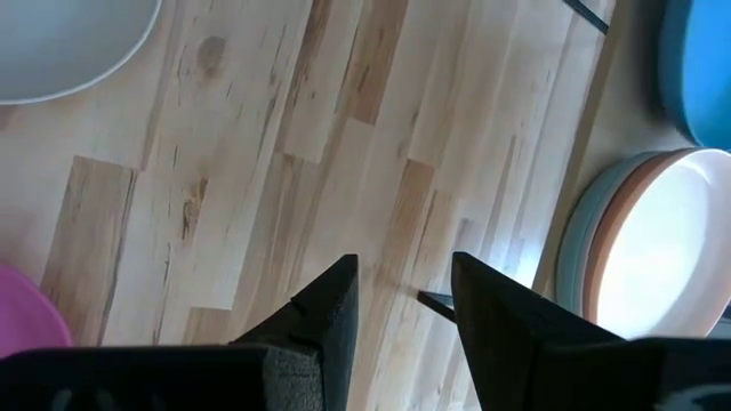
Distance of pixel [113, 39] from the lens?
9.8 inches from the camera.
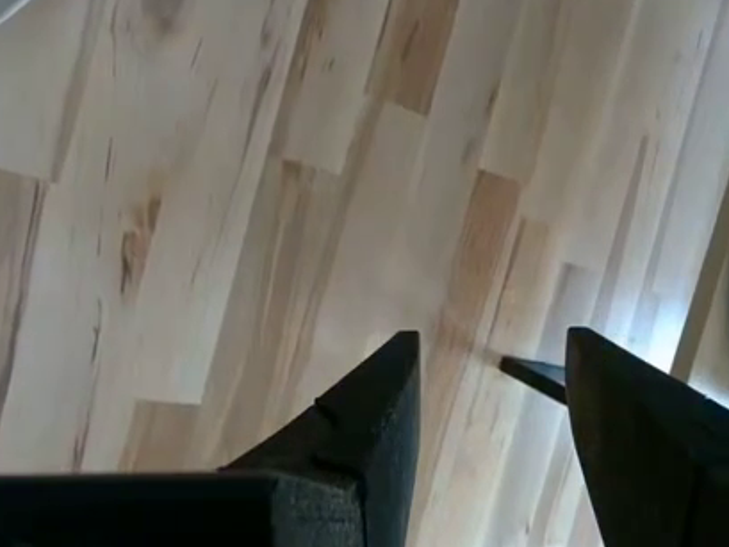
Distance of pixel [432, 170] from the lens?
14.2 inches from the camera.
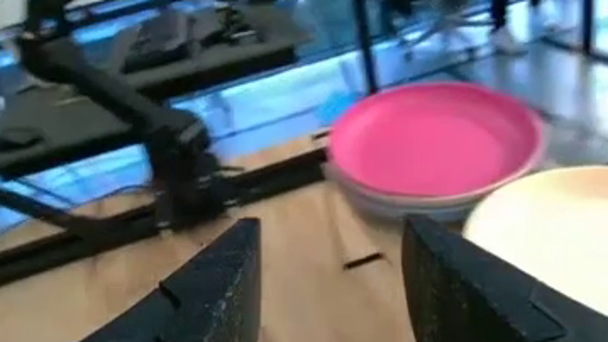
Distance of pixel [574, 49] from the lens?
130.1 inches from the camera.
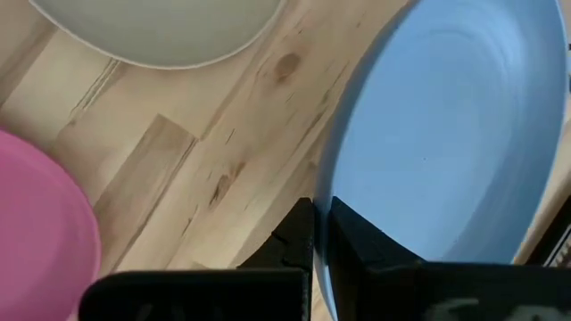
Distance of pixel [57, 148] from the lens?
8.9 inches from the camera.
